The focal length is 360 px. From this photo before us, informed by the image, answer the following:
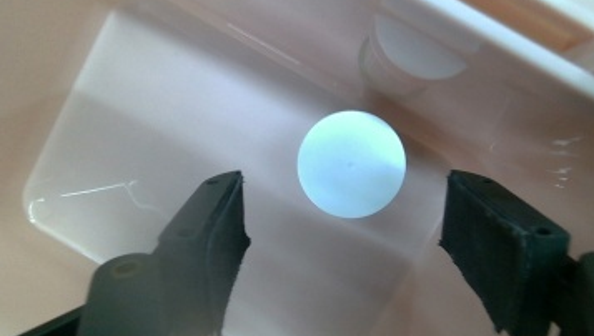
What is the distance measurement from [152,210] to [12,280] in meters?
0.066

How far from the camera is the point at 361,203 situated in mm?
132

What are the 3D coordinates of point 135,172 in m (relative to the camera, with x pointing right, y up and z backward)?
(-0.086, -0.002, -0.196)

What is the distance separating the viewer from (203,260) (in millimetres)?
71

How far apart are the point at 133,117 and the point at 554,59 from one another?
0.612 feet

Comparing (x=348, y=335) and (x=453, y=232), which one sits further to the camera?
(x=348, y=335)

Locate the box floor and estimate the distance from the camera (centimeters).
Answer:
[110, 133], 19.5 centimeters

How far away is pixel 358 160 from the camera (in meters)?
0.131

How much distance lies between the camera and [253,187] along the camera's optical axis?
0.190 metres

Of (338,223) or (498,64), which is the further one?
(338,223)

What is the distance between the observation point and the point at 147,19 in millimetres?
188

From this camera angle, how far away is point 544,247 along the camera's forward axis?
0.066 metres

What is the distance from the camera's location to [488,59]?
0.223 feet

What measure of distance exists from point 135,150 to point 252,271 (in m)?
0.089

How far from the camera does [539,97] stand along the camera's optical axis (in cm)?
7.0

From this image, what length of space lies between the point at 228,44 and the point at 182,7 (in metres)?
0.030

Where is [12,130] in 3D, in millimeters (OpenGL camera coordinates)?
(-140, 18, -184)
